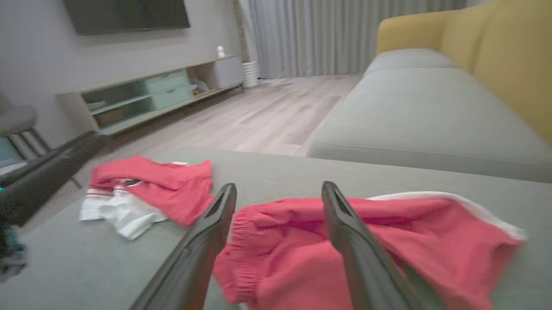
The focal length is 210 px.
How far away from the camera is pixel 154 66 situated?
221.2 centimetres

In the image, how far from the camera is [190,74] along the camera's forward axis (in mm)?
2518

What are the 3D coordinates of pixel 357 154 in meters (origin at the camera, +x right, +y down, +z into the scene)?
(0.209, -0.045, 0.548)

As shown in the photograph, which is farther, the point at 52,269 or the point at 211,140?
the point at 211,140

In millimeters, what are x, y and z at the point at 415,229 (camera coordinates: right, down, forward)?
(157, 65, 236)

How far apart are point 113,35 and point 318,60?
8.792 feet

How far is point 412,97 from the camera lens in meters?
0.715

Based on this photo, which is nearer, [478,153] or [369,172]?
[369,172]

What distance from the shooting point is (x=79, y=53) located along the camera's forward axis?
164.9 cm

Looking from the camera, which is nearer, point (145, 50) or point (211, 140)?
point (211, 140)

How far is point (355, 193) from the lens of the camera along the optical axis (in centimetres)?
32.6

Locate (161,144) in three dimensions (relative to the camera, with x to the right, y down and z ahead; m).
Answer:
(-0.949, -0.229, 1.735)

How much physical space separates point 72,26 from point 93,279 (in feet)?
7.508

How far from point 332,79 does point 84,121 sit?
2871 millimetres

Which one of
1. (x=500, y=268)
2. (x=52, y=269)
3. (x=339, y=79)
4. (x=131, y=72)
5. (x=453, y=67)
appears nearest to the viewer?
(x=500, y=268)

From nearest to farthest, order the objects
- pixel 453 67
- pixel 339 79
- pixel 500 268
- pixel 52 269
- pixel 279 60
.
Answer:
pixel 500 268 < pixel 52 269 < pixel 453 67 < pixel 339 79 < pixel 279 60

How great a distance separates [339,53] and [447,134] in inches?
127.90

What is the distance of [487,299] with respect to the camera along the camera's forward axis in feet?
0.553

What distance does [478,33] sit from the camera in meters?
1.092

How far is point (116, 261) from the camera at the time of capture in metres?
0.286

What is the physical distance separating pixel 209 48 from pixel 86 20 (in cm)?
144.7

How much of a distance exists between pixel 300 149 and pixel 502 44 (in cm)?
101.1

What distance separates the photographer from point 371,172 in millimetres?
386
